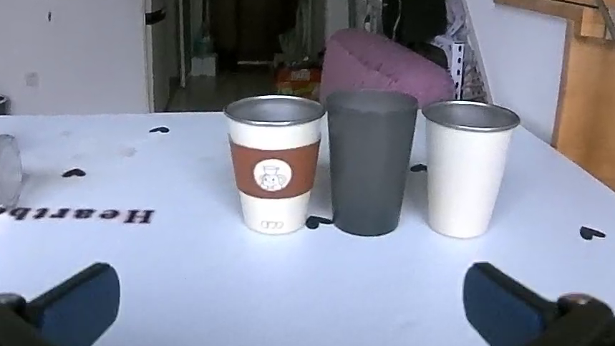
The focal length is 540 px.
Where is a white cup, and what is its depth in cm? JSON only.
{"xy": [469, 137], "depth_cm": 38.8}
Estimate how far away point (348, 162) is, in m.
0.42
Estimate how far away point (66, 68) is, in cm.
286.5
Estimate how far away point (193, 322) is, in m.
0.32
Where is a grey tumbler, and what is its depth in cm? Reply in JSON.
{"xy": [369, 125], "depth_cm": 40.1}
